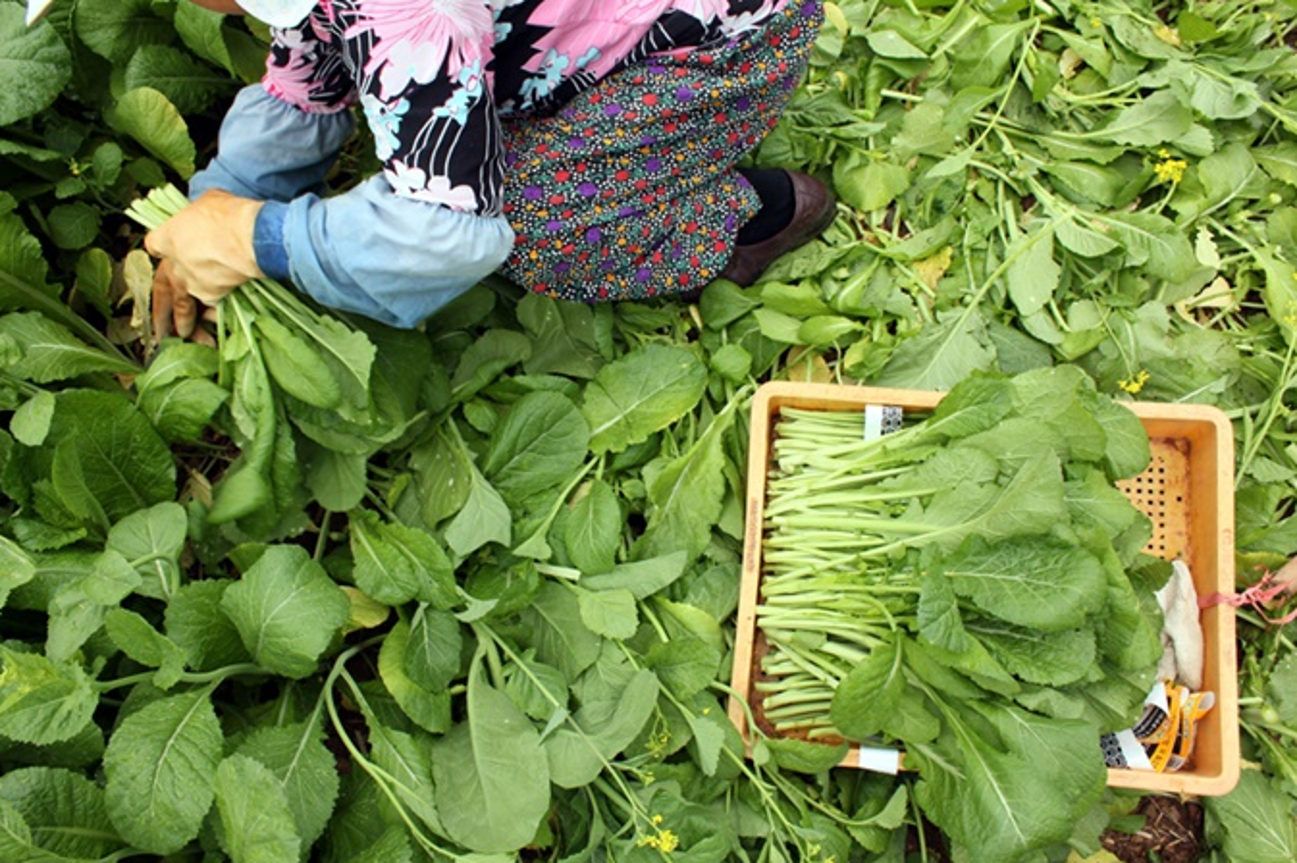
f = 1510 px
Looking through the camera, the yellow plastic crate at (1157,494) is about 5 feet away.
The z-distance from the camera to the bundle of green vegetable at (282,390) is 5 feet.
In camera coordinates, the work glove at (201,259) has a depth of 5 feet.
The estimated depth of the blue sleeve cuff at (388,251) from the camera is 4 feet.
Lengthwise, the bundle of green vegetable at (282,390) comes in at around 1 foot.
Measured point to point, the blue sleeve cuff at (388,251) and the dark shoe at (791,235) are 2 feet apart.
